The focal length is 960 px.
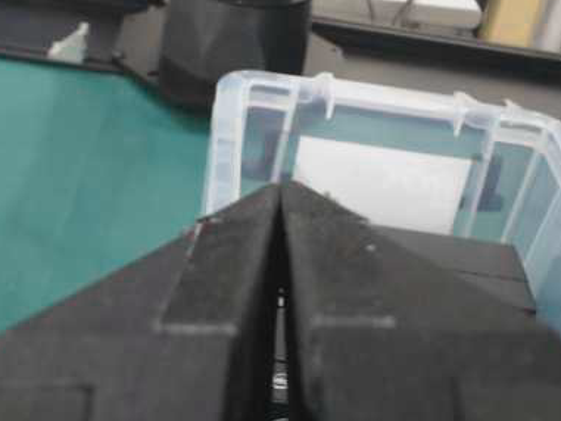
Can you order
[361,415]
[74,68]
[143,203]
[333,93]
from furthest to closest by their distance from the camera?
1. [74,68]
2. [143,203]
3. [333,93]
4. [361,415]

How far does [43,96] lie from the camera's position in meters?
0.724

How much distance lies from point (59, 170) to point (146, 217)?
76 millimetres

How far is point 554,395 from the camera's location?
3.18 inches

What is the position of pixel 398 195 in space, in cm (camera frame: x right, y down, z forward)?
(6.5, -0.9, 53.2)

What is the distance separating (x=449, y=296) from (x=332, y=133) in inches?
16.42

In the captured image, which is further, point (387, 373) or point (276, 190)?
point (276, 190)

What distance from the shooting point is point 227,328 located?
0.314ft

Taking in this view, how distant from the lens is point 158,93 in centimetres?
71.4

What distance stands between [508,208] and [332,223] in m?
0.412

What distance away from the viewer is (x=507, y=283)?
1.481 ft

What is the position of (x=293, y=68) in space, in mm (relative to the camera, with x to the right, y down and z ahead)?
(10, -112, 752)

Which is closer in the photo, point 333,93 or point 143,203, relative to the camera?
point 333,93

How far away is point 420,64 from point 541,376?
0.798 metres

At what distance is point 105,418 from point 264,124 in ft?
1.431

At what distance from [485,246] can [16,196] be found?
31.1cm

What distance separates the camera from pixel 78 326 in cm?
9.4

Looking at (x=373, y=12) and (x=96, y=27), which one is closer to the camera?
(x=96, y=27)

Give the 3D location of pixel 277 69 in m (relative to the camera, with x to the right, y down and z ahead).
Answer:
(-0.002, -0.109, 0.739)

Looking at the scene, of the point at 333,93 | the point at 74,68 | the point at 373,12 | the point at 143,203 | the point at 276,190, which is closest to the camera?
the point at 276,190

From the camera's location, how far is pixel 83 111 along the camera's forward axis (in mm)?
715

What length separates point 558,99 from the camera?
0.849 meters

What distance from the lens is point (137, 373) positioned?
0.084 metres
